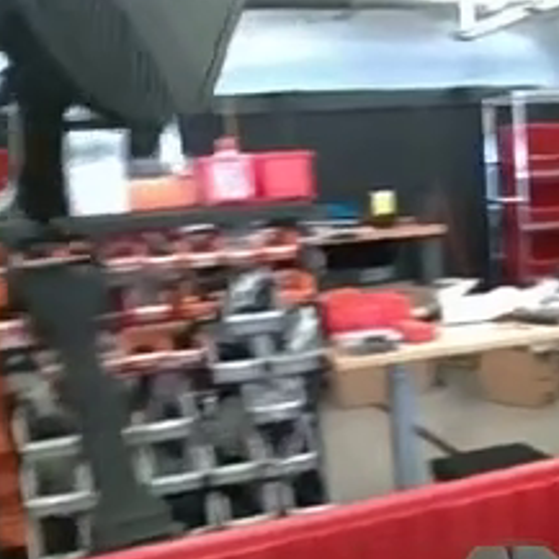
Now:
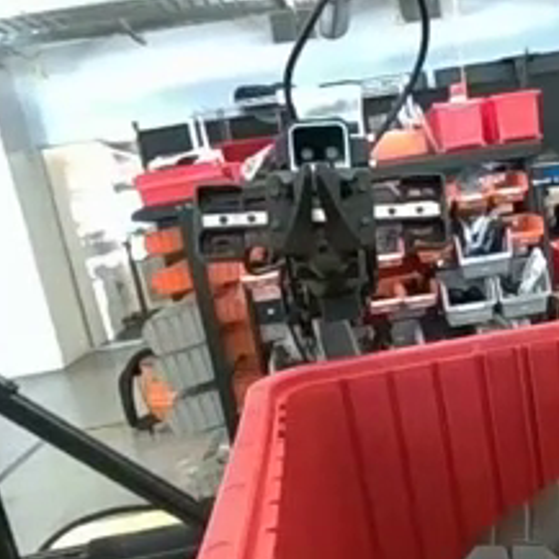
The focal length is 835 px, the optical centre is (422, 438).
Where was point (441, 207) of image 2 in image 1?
[208, 262]
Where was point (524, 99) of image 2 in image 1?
[295, 159]
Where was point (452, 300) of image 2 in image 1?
[219, 356]
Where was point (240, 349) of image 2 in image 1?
out of view
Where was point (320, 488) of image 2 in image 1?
out of view
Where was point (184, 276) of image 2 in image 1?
out of view
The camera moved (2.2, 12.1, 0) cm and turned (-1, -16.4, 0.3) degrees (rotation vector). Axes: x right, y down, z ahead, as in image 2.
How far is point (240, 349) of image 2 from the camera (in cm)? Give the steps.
Match in image 1: out of view, so can't triangulate
Estimated depth ~ 269.3 cm
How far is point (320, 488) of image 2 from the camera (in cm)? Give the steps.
Match in image 1: out of view, so can't triangulate
Estimated depth ~ 55.7 cm
